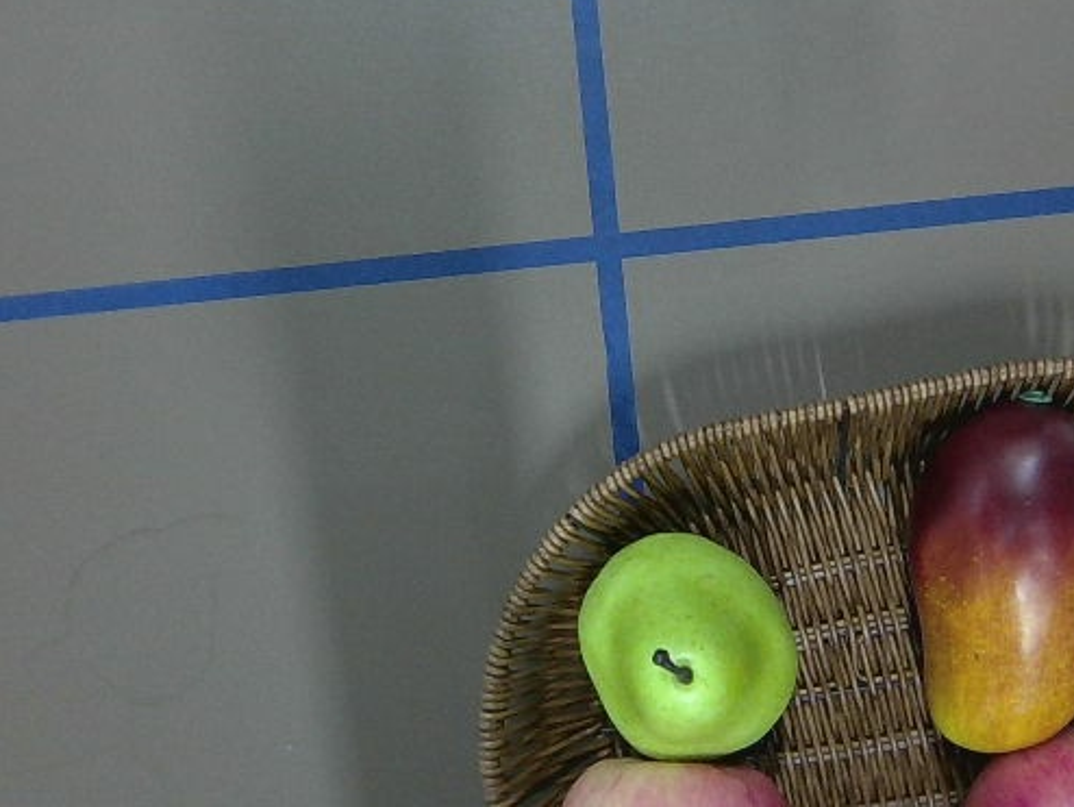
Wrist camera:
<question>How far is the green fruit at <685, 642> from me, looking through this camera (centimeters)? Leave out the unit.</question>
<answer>31.5</answer>
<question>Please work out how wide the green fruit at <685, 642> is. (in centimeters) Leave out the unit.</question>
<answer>6.9</answer>
